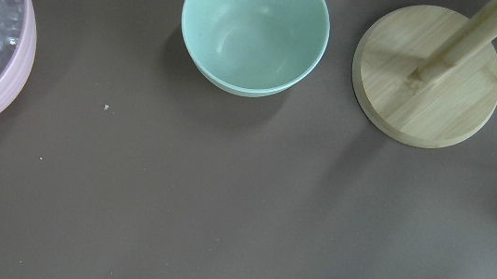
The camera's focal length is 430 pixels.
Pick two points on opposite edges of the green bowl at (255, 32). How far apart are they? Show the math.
True size ≈ 13.0 cm
Edge pixels: (184, 37), (327, 37)
Size in pixels = 327 − 184 = 143 px
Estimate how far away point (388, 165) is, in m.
0.428
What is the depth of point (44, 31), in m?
0.441
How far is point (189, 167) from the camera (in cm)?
42.4
